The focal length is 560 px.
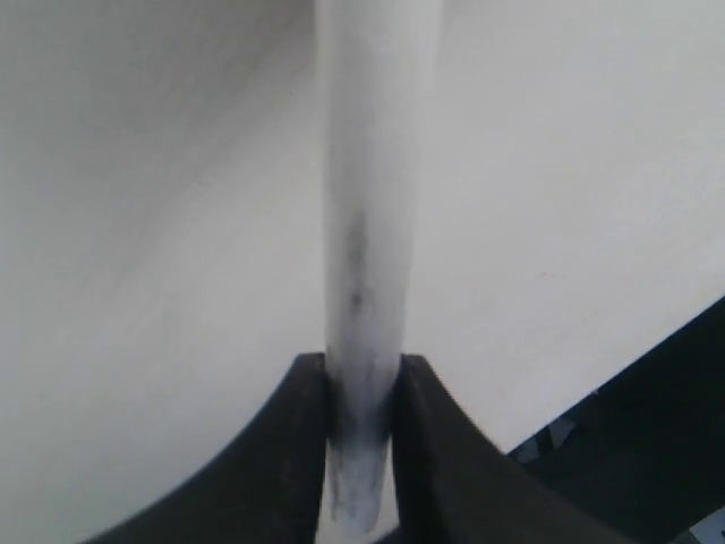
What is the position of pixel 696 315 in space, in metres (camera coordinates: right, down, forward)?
(0.138, 0.028, 0.232)

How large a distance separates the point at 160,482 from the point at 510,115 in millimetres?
229

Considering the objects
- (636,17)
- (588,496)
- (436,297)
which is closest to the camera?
(636,17)

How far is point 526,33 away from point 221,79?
0.096 m

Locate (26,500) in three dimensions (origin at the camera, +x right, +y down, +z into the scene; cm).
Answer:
(-16.2, 12.3, 27.3)

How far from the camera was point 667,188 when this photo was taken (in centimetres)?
20.2

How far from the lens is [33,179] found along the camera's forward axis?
191 mm

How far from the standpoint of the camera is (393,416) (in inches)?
4.28

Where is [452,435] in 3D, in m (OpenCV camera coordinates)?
(0.014, 0.028, 0.084)

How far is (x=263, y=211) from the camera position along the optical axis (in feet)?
0.657

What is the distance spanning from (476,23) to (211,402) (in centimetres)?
18.5

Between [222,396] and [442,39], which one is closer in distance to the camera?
[442,39]

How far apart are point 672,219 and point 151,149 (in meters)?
0.188

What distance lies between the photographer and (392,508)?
0.291 m

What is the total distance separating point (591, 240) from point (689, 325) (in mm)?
96

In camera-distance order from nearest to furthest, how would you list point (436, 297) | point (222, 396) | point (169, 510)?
point (169, 510)
point (436, 297)
point (222, 396)

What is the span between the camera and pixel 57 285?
21.2 cm

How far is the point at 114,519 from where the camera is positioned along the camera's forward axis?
283 mm

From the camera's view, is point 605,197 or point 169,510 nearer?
point 169,510

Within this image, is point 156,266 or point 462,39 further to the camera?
point 156,266

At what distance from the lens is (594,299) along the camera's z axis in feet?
0.739

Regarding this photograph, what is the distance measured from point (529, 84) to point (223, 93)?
99mm

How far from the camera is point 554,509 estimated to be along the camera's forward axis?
2.61 inches
